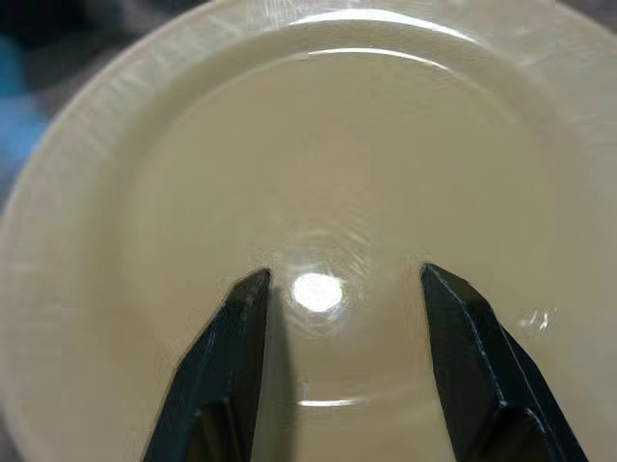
What's the range from the camera to the point at <362, 219>? Reply in plain English. It's about 11.9 centimetres away.
what depth is the point at <263, 260> at
Reply in plain English. Approximately 11.7 centimetres.
hey which is further back, the point at <103, 406> or the point at <35, 115>
Reply in plain English. Looks like the point at <35, 115>.
Is it the point at <233, 431> or the point at <366, 85> that's farther from the camera? Reply in plain English. That would be the point at <366, 85>.
